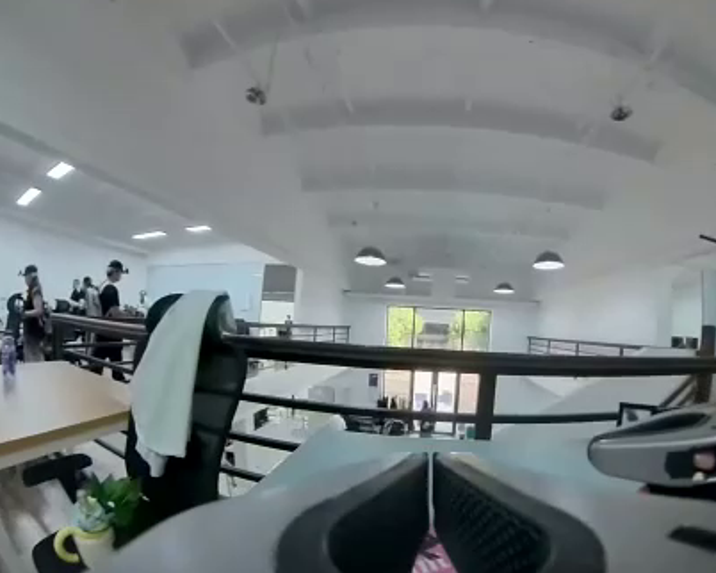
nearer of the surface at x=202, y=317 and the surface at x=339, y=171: The surface at x=202, y=317.
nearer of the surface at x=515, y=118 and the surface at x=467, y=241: The surface at x=515, y=118.
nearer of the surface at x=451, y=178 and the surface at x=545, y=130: The surface at x=545, y=130.
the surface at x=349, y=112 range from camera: 10.7 feet.
